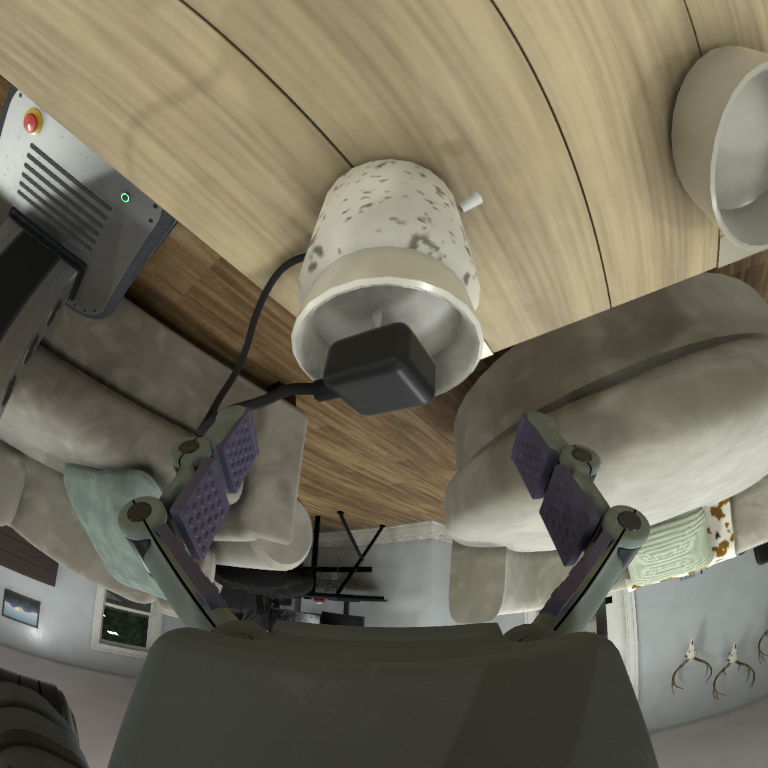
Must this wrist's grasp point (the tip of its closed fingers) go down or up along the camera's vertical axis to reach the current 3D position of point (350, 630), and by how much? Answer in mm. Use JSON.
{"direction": "down", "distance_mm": 20}

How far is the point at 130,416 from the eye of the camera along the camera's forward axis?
64.8 cm

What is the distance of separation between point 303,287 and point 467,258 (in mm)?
79

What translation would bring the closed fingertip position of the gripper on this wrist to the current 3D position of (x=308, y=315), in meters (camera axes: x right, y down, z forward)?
(-0.031, -0.047, -0.001)

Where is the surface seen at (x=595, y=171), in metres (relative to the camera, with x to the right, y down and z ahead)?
(0.145, -0.145, 0.181)

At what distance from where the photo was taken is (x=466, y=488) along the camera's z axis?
795mm

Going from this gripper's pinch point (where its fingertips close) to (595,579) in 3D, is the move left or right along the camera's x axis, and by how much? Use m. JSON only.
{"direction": "right", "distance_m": 0.047}

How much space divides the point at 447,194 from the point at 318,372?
0.127m

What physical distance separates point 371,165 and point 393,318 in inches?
3.90

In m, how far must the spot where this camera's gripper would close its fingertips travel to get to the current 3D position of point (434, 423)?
1.311

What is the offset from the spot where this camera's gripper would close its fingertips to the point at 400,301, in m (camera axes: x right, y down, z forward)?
(0.007, -0.057, 0.020)

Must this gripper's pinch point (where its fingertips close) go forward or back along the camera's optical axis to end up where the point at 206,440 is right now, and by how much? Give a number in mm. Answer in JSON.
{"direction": "back", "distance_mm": 30}

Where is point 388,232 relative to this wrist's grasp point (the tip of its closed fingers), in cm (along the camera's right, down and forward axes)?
(0.1, -8.3, 0.0)

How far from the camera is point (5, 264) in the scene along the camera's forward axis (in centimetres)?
32.4

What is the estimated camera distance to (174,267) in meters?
0.783

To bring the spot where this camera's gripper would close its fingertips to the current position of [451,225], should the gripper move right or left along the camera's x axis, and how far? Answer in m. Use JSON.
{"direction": "right", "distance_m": 0.032}

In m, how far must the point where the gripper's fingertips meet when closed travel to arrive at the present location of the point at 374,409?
0.020

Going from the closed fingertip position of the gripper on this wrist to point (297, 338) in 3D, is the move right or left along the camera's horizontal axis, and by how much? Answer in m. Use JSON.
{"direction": "left", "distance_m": 0.038}

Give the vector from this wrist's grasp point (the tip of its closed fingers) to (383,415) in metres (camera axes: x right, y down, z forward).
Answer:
(-0.003, 0.103, 1.241)

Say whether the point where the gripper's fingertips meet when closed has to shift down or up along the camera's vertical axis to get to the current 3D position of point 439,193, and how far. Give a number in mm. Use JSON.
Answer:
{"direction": "up", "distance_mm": 125}
